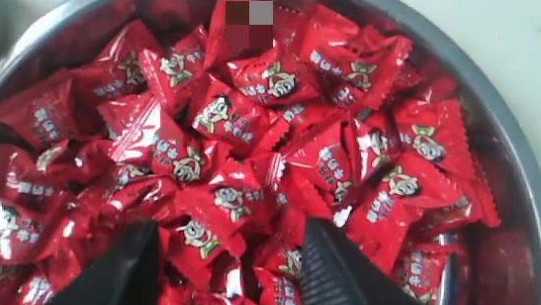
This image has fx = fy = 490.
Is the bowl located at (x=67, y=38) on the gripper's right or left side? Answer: left
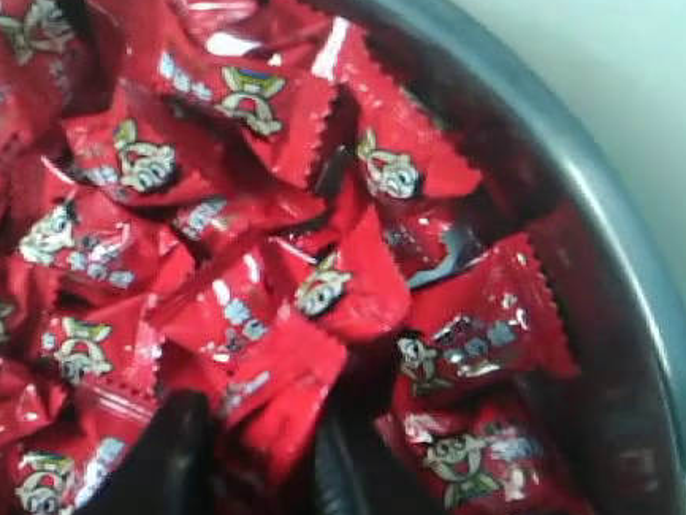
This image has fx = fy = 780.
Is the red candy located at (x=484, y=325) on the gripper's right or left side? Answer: right
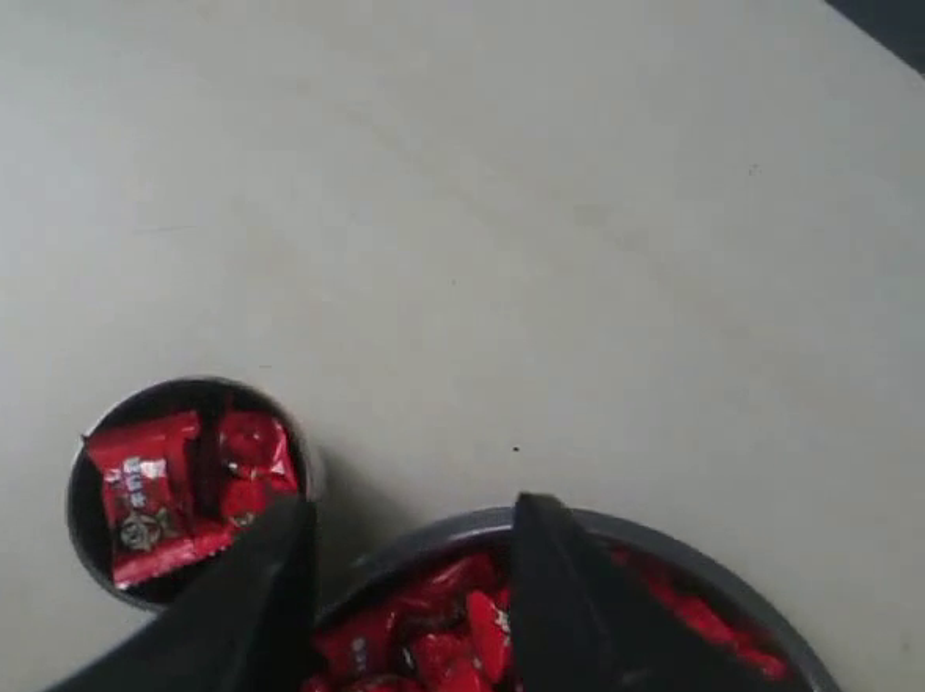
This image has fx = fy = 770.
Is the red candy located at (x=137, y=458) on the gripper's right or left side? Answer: left
